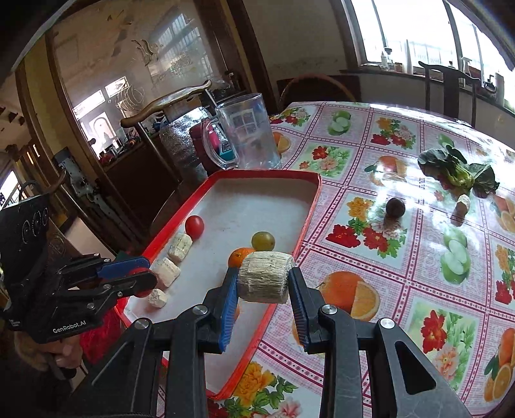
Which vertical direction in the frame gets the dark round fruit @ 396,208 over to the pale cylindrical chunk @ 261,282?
Down
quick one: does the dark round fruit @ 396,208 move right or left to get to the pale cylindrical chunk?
Left
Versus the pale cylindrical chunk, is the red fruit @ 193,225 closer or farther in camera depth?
Farther
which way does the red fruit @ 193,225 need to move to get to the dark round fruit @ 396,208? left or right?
Right
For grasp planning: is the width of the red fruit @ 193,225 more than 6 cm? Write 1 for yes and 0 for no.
0
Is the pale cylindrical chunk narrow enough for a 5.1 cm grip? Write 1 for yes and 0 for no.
1
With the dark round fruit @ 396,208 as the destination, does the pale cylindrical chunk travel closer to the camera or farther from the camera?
Farther
